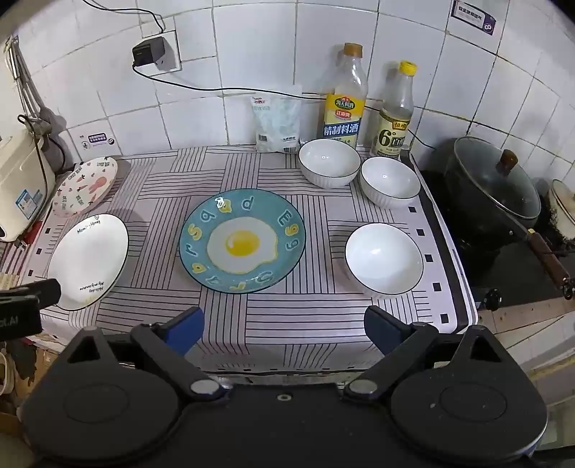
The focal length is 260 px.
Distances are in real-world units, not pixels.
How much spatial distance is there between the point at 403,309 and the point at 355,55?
0.44 metres

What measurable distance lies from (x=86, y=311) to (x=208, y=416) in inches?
17.89

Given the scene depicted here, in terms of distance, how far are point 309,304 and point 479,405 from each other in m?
0.34

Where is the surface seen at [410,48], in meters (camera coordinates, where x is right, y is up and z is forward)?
(0.256, 0.407, 0.380)

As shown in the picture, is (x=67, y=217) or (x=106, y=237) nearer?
(x=106, y=237)

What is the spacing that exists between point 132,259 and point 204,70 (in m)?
0.40

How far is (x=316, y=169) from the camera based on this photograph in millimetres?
519

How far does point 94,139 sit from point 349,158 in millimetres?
650

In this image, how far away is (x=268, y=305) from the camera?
0.38m

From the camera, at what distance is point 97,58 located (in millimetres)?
359

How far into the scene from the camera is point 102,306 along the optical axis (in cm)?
36.7

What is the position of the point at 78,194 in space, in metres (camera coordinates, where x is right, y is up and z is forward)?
(-0.510, 0.137, 0.510)

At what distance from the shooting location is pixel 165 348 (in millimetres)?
73

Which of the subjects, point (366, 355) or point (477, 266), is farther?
point (477, 266)

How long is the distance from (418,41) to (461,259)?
0.47 meters

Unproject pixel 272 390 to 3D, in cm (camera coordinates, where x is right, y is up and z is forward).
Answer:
(-0.3, -3.3, 5.7)

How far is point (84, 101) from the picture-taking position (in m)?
0.44

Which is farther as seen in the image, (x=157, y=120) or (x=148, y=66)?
(x=157, y=120)

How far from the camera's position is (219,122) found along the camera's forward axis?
21.75 inches

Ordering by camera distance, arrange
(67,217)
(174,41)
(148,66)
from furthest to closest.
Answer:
1. (67,217)
2. (148,66)
3. (174,41)

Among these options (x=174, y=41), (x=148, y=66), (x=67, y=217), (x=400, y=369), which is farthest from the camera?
(x=67, y=217)

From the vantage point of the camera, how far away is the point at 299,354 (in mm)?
380

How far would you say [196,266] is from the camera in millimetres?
392
